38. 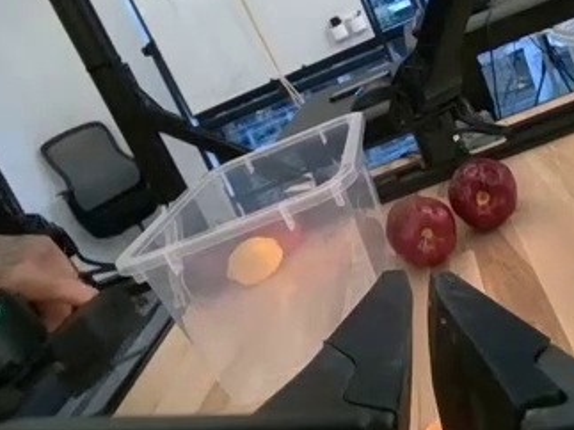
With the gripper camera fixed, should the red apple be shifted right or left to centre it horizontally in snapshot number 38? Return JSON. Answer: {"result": "left"}
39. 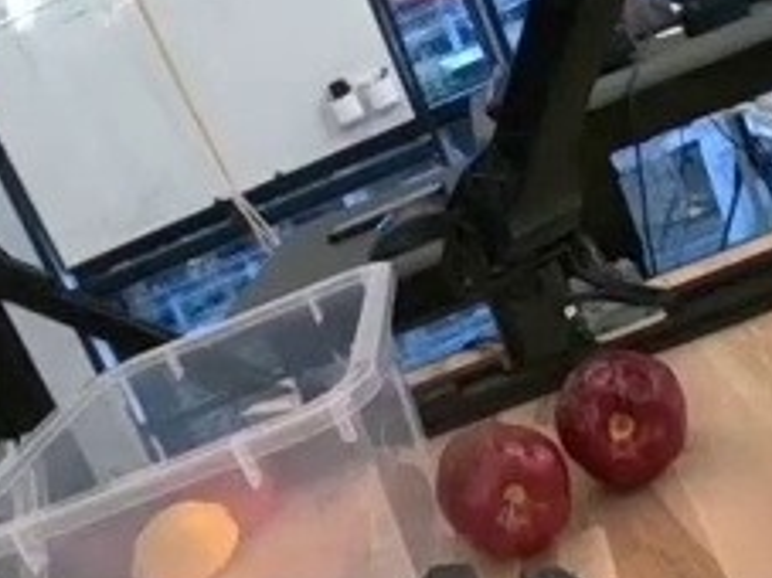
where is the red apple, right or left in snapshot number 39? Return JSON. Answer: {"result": "right"}
